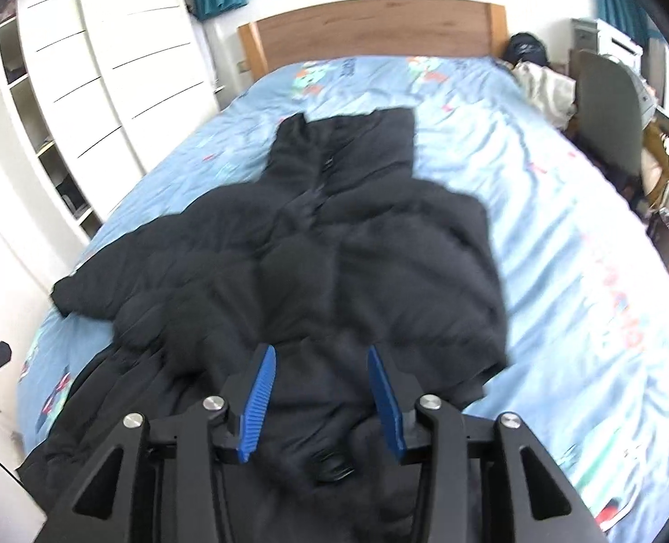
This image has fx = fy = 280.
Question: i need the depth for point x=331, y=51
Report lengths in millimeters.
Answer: 1224mm.

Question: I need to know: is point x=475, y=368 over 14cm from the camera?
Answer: Yes.

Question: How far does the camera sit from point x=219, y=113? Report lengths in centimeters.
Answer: 114.0cm.

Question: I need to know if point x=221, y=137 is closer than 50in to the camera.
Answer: Yes.

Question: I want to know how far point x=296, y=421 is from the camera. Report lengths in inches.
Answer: 6.9in.

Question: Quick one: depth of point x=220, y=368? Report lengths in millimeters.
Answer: 202mm.

